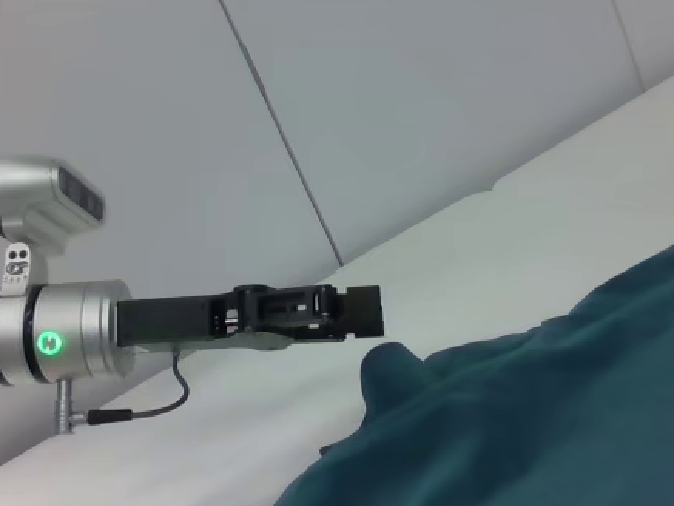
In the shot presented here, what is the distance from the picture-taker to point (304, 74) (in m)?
0.873

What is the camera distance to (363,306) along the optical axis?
1.845ft

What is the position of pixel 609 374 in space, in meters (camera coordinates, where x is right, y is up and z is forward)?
(0.143, -0.064, 0.501)

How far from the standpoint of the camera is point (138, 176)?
0.834 m

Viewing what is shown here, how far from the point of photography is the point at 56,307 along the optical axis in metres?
0.526

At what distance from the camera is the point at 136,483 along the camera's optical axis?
2.199 ft

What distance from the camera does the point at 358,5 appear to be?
879 mm

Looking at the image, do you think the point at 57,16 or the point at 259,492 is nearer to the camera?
the point at 259,492

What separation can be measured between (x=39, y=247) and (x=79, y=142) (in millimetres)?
266

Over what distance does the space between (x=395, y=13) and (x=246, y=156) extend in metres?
0.200

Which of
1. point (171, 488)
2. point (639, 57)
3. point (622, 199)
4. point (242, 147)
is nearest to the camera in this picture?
point (171, 488)

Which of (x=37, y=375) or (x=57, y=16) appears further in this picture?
(x=57, y=16)

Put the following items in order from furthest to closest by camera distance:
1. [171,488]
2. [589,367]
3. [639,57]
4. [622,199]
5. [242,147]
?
[639,57] → [242,147] → [622,199] → [171,488] → [589,367]

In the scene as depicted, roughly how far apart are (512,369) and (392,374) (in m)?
0.073

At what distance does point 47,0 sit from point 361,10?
0.287m

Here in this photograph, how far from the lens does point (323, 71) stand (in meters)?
0.880

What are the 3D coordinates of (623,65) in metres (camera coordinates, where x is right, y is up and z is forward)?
(0.302, 0.198, 0.997)

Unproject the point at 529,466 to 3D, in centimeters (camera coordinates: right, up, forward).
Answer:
(9.3, -10.4, 46.3)

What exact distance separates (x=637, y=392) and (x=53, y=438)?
543 millimetres

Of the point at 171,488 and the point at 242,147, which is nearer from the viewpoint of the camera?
the point at 171,488

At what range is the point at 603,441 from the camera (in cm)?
45.4

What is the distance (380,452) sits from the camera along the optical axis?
50.9 centimetres

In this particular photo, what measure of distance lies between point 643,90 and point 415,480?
0.662 metres
